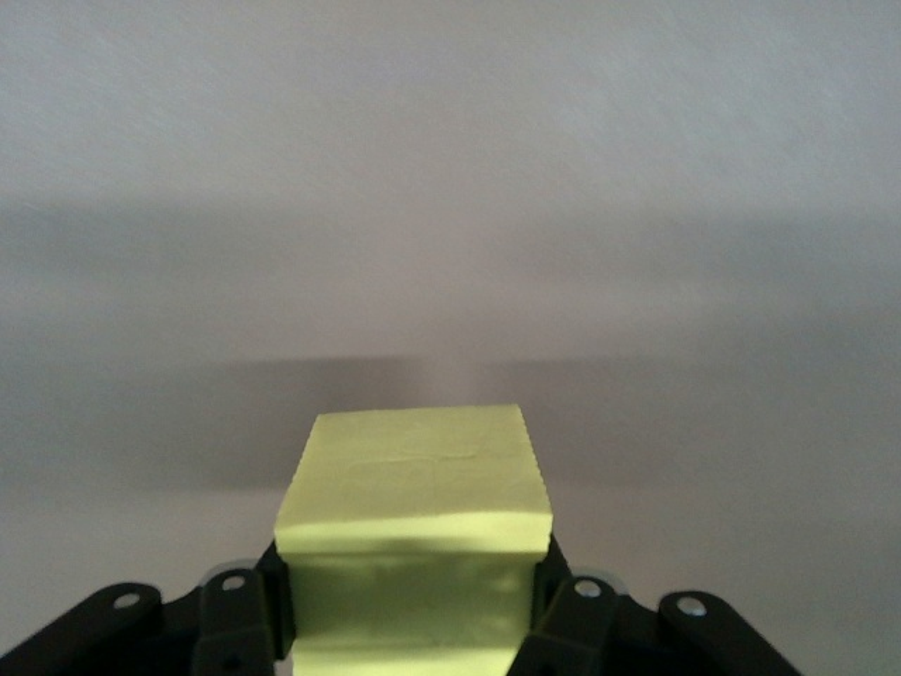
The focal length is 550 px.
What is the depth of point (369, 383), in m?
0.268
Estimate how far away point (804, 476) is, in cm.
29.2
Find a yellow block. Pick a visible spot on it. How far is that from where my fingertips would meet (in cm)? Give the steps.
Where the fingertips would meet: pixel (420, 550), depth ≈ 16.4 cm
Yellow block: pixel (414, 520), depth ≈ 11.9 cm
Ahead = object depth − fingertip depth = 11.9 − 16.4 = -4.5 cm
Right of the fingertips ≈ 0.2 cm
Down from the fingertips ≈ -2.4 cm
Straight-line distance = √(ahead² + right² + down²) = √((-4.5)² + 0.2² + (-2.4)²) = 5.1 cm
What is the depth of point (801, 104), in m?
0.234
